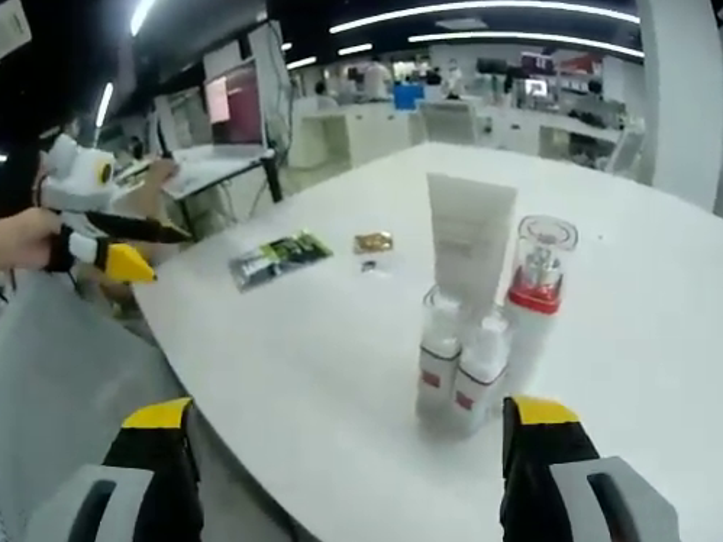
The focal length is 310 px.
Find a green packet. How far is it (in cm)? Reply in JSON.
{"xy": [286, 255], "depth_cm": 51.1}
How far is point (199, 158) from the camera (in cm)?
83.8
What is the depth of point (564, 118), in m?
2.12
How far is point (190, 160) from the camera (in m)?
0.84
